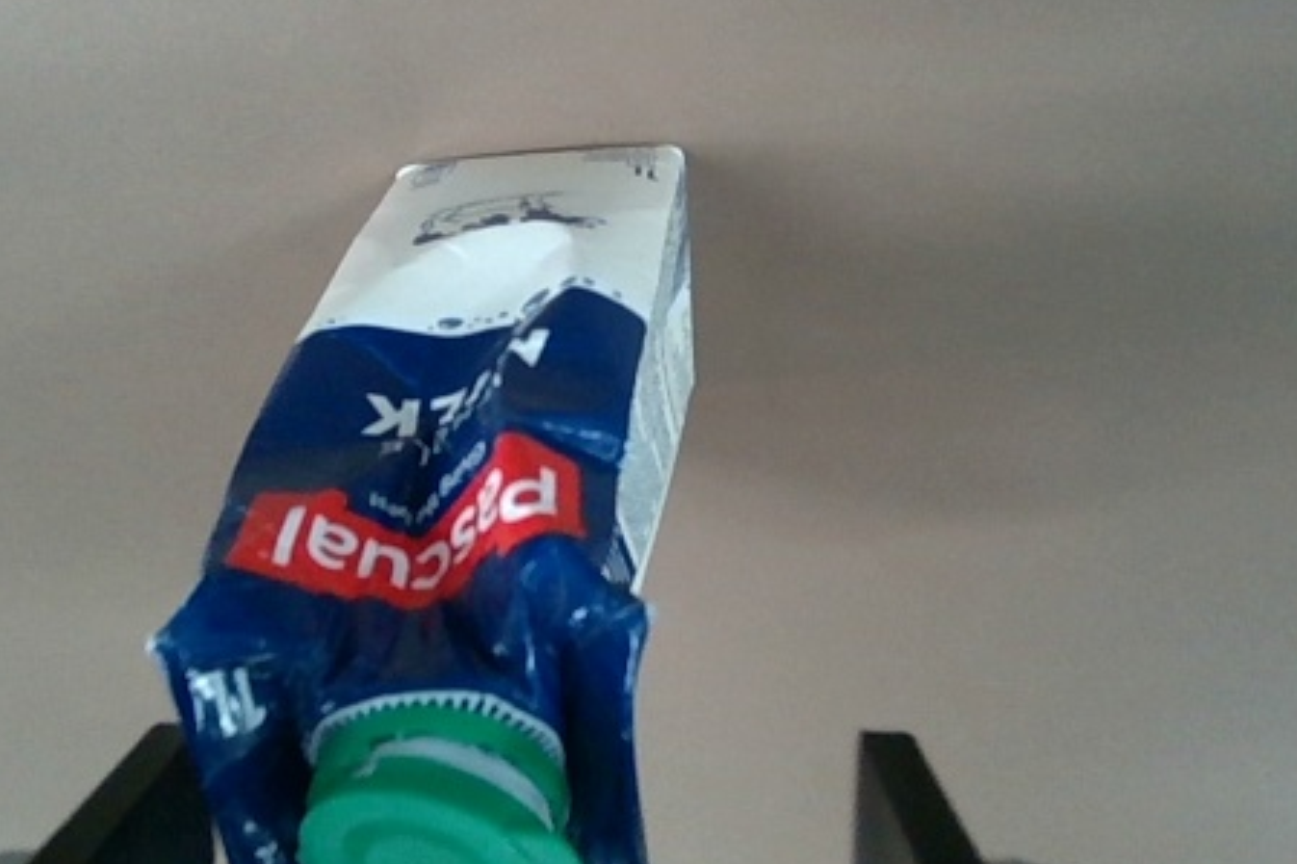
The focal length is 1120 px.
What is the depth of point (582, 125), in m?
0.285
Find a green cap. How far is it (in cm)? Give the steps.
Location: (434, 813)
Endpoints: (302, 844), (567, 805)
Span in pixels = √((567 - 302)² + (844 - 805)²) = 268 px
Physical span ≈ 3.0 cm
Distance = focal length · physical span / span in pixels = 1120 · 3.0 / 268 = 12.5 cm
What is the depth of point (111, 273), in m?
0.314
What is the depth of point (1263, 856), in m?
0.382
